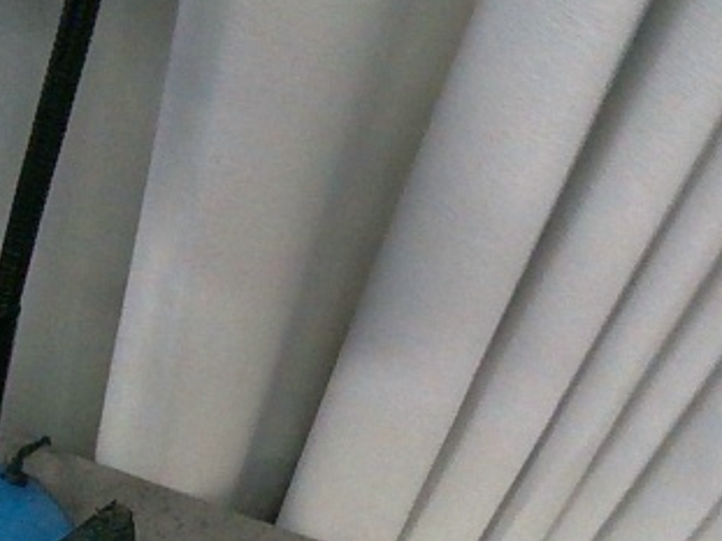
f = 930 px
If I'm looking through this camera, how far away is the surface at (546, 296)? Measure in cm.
approx. 35.9 cm
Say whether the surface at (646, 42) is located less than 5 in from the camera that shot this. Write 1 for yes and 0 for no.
0
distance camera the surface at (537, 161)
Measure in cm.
approx. 32.2 cm
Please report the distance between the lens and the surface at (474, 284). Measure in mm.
approx. 359 mm
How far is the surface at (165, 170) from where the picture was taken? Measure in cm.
approx. 38.5 cm
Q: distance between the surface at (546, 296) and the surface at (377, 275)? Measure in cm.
approx. 7.7 cm
